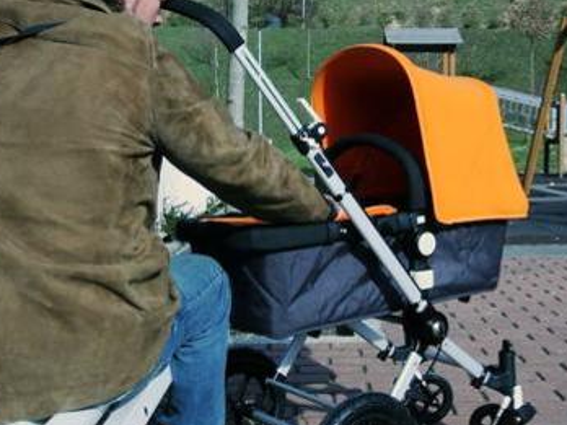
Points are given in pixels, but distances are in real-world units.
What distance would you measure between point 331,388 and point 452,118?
68.5 inches

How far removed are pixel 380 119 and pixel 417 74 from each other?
0.65 m

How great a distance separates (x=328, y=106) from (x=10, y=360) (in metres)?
2.04

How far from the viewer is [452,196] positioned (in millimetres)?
3033

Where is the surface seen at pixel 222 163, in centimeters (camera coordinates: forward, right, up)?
(234, -14, 11)

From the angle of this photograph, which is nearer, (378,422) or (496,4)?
(378,422)

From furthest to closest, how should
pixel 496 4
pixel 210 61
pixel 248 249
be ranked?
pixel 496 4, pixel 210 61, pixel 248 249

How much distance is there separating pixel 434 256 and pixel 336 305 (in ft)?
1.39

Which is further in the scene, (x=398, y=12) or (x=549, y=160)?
(x=398, y=12)

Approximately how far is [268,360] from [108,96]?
1737mm

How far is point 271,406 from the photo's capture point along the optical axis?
11.7ft

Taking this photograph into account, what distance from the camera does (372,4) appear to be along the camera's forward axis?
5335 centimetres

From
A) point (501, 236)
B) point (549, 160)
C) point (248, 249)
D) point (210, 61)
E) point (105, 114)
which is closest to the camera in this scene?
point (105, 114)

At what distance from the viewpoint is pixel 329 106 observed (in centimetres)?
381

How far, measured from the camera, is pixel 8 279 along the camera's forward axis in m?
2.00

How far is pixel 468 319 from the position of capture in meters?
6.10

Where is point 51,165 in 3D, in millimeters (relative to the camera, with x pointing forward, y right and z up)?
(2030, -471, 96)

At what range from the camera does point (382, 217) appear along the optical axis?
2972 mm

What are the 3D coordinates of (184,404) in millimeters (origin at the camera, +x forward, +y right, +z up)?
(2830, -278, -542)

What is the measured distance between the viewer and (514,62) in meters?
35.6

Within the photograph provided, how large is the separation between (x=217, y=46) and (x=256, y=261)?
26.8m

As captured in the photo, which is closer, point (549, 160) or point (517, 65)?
point (549, 160)

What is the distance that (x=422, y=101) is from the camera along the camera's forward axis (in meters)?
3.05
